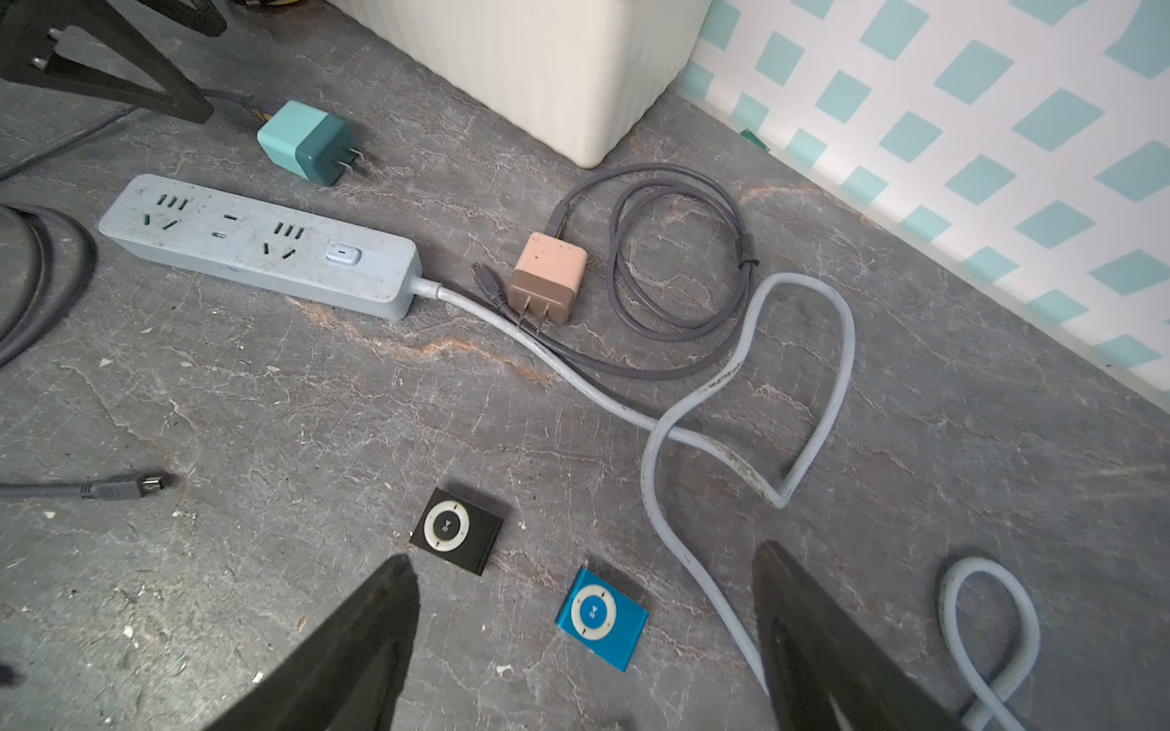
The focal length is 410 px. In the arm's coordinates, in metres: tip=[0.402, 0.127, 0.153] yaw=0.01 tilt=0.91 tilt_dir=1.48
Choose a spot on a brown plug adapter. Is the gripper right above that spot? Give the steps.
Brown plug adapter: at (550, 267)
Going straight down, the gripper lands at: (543, 572)
Error right in the image ≈ -0.004 m
Error up in the image ≈ 0.161 m
Image right, in the arm's axes = (cos(yaw), sin(yaw)) = (cos(0.01), sin(0.01)) = (1.000, 0.010)
Image up, in the arm's axes = (-sin(yaw), cos(yaw)) = (-0.010, 1.000)
Move = error right · image right + error up · image up = -0.004 · (1.000, 0.010) + 0.161 · (-0.010, 1.000) = (-0.006, 0.161) m
New position = tip + move = (0.402, 0.127) + (-0.006, 0.161) = (0.396, 0.288) m
Length of the move = √((-0.006)² + 0.161²) = 0.161 m
Lined up (within 0.02 m)? 0.161 ≥ 0.02, so no
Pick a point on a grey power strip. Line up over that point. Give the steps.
Grey power strip: at (241, 239)
Going straight down, the gripper lands at: (543, 572)
Error right in the image ≈ -0.186 m
Error up in the image ≈ 0.162 m
Image right, in the arm's axes = (cos(yaw), sin(yaw)) = (cos(0.01), sin(0.01)) = (1.000, 0.010)
Image up, in the arm's axes = (-sin(yaw), cos(yaw)) = (-0.010, 1.000)
Move = error right · image right + error up · image up = -0.186 · (1.000, 0.010) + 0.162 · (-0.010, 1.000) = (-0.188, 0.160) m
New position = tip + move = (0.402, 0.127) + (-0.188, 0.160) = (0.214, 0.287) m
Length of the move = √((-0.188)² + 0.160²) = 0.247 m
Lined up to begin with (within 0.02 m)? 0.247 ≥ 0.02, so no
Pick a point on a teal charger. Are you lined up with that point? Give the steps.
Teal charger: at (306, 141)
Going straight down, the gripper lands at: (543, 572)
Error right in the image ≈ -0.170 m
Error up in the image ≈ 0.238 m
Image right, in the arm's axes = (cos(yaw), sin(yaw)) = (cos(0.01), sin(0.01)) = (1.000, 0.010)
Image up, in the arm's axes = (-sin(yaw), cos(yaw)) = (-0.010, 1.000)
Move = error right · image right + error up · image up = -0.170 · (1.000, 0.010) + 0.238 · (-0.010, 1.000) = (-0.172, 0.236) m
New position = tip + move = (0.402, 0.127) + (-0.172, 0.236) = (0.230, 0.363) m
Length of the move = √((-0.172)² + 0.236²) = 0.292 m
Lined up (within 0.02 m)? 0.292 ≥ 0.02, so no
